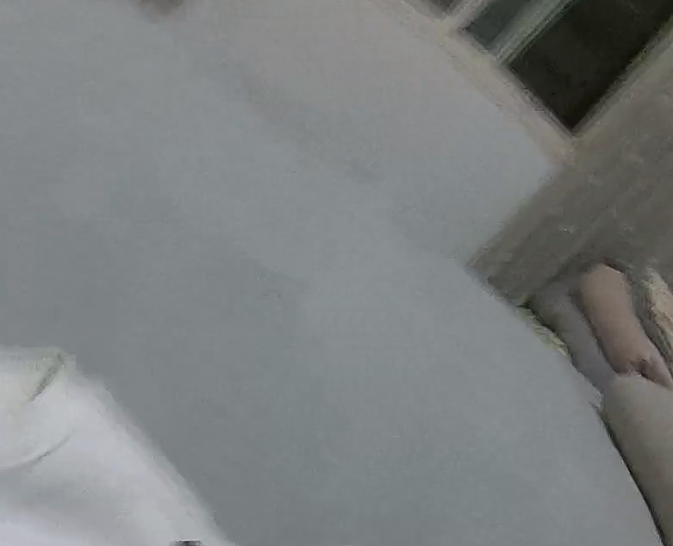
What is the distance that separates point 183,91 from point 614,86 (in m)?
2.185

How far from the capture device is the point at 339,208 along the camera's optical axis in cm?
70.3

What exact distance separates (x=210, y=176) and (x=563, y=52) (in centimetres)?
222.2

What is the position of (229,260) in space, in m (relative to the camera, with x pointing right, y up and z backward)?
(-0.060, 0.008, -0.362)

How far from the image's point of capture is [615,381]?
3.583 feet

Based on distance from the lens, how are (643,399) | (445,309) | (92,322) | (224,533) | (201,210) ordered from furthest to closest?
1. (643,399)
2. (445,309)
3. (201,210)
4. (92,322)
5. (224,533)

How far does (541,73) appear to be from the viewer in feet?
7.617

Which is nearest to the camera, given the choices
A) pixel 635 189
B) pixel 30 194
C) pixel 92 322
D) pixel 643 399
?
pixel 92 322

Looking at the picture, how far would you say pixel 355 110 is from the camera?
87.38 inches

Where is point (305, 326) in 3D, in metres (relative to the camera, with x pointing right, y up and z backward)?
(-0.018, -0.030, -0.364)

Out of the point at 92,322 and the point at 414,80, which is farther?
the point at 414,80

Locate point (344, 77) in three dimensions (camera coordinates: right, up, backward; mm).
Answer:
(37, 688, -2193)

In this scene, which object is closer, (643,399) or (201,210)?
(201,210)

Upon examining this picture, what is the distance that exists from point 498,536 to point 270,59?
207.1cm

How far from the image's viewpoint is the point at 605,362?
5.619 ft

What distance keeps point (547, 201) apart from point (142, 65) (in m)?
1.810

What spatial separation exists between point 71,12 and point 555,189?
1871mm

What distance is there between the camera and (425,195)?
2.291m

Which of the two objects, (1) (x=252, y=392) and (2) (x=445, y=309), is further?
(2) (x=445, y=309)

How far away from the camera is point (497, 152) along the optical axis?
224.6 centimetres

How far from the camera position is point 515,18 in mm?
2257

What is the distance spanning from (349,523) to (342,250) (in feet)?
1.145

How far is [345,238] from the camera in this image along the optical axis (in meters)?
0.610
